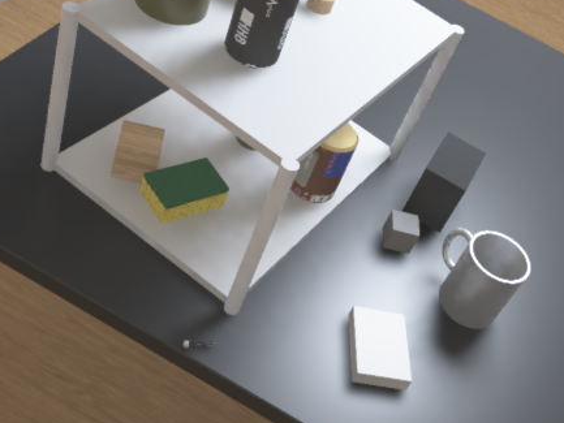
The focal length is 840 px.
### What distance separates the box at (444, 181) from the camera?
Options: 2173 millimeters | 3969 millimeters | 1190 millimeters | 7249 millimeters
1190 millimeters

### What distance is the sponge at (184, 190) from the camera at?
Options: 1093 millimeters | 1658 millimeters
1093 millimeters

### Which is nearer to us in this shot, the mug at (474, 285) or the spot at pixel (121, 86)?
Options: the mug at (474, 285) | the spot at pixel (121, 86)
the mug at (474, 285)

